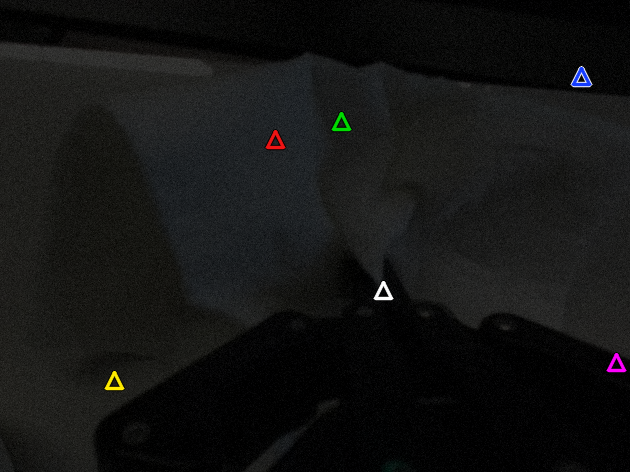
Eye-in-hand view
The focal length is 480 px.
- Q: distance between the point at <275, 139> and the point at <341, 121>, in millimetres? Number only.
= 24
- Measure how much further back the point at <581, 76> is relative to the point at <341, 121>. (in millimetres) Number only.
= 88
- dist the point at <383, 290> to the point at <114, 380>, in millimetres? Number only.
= 117
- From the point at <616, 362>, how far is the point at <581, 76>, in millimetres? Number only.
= 185
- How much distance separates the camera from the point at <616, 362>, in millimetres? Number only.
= 111
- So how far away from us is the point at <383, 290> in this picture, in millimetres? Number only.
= 146
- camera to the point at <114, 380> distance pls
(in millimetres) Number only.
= 187
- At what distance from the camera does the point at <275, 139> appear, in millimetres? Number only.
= 152
